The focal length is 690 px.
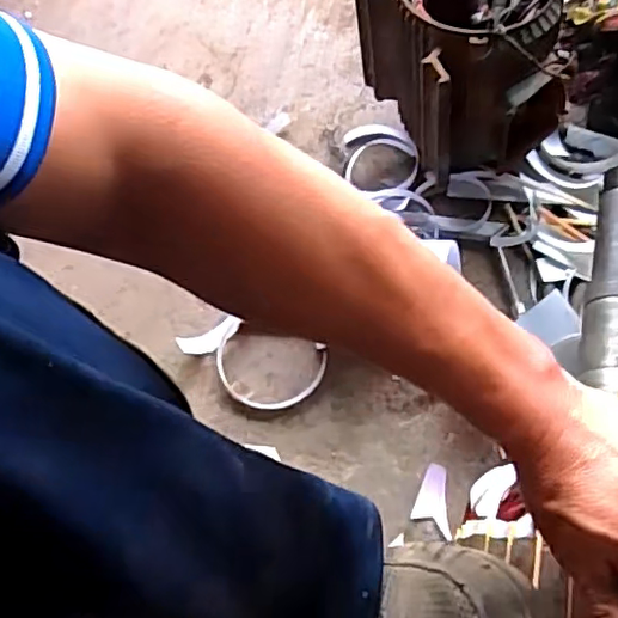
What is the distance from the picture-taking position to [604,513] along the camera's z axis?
34.2 cm

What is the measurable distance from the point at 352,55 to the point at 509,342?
71.6cm

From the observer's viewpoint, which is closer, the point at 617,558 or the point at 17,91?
the point at 17,91

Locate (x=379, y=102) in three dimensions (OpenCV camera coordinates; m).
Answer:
(0.095, -0.277, 0.889)

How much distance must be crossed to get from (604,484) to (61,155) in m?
0.294

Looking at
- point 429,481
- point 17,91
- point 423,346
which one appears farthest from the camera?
point 429,481

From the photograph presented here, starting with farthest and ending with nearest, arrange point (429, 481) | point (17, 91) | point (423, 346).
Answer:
point (429, 481), point (423, 346), point (17, 91)

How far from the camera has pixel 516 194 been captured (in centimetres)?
79.9

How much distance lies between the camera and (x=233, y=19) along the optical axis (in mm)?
1036

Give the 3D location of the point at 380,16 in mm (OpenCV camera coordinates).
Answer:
(79, -323, 720)

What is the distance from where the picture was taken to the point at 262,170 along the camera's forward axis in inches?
11.82

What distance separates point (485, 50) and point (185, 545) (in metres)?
0.524

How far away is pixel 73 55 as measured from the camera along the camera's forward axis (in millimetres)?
283

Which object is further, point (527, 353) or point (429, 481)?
point (429, 481)

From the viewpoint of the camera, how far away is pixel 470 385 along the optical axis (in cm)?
34.2

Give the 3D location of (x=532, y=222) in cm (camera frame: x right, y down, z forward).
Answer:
(25.8, -9.9, 75.9)

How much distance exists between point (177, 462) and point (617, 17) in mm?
712

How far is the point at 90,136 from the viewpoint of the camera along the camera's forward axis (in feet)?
0.895

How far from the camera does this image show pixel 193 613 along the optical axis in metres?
0.330

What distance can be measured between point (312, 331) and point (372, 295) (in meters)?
0.039

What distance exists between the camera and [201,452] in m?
0.304

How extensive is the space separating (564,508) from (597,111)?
60.9 cm

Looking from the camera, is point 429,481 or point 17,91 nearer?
point 17,91
